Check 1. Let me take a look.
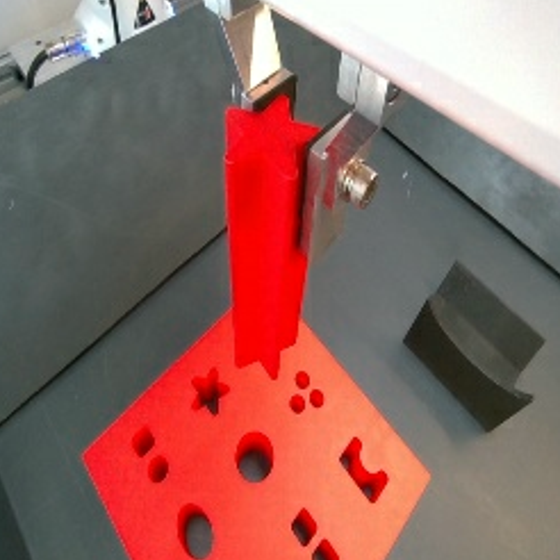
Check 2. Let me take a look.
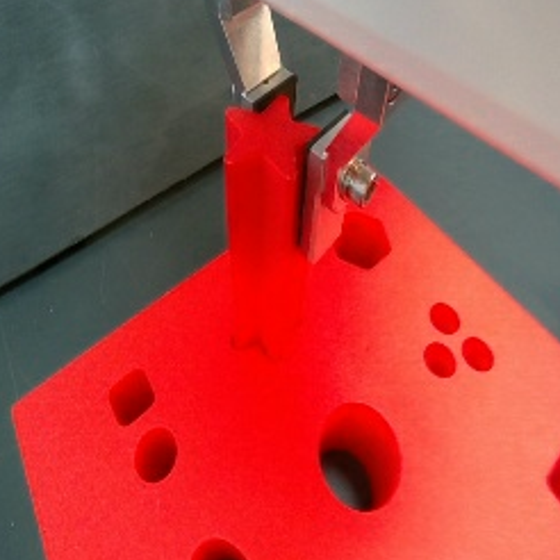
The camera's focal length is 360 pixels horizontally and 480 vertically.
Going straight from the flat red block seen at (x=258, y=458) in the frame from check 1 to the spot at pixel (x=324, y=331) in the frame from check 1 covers 143 millimetres.
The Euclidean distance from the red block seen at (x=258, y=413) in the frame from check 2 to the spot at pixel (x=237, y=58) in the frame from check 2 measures 110 millimetres.
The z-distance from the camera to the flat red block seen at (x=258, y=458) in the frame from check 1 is 369 millimetres.
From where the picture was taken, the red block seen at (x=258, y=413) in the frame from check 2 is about 162 millimetres away.
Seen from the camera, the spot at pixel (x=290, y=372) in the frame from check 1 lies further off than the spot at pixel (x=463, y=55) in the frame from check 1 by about 298 millimetres.
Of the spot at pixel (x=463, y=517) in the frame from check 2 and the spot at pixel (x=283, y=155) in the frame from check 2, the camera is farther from the spot at pixel (x=463, y=517) in the frame from check 2.
